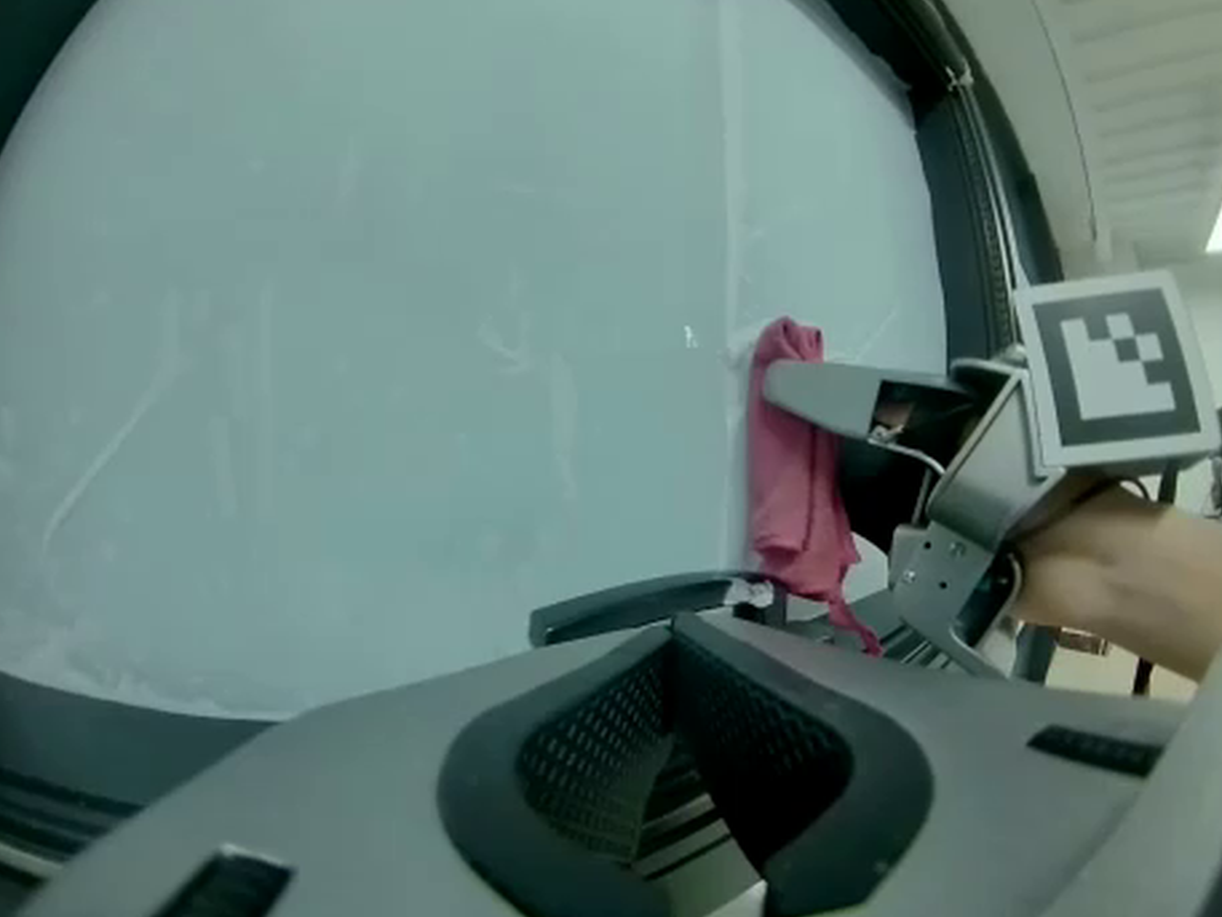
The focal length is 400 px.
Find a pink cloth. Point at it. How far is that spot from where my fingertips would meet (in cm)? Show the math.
Where the fingertips would meet: at (696, 612), depth ≈ 11.0 cm
Pink cloth: at (798, 519), depth ≈ 20.2 cm
Forward = object depth - fingertip depth = 20.2 - 11.0 = 9.2 cm
Right of the fingertips ≈ 5.9 cm
Down from the fingertips ≈ -0.5 cm
Total distance = √(forward² + right² + down²) = √(9.2² + 5.9² + (-0.5)²) = 10.9 cm
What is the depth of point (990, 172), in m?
0.435
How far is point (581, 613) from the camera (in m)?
0.136
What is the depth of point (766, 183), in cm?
27.0
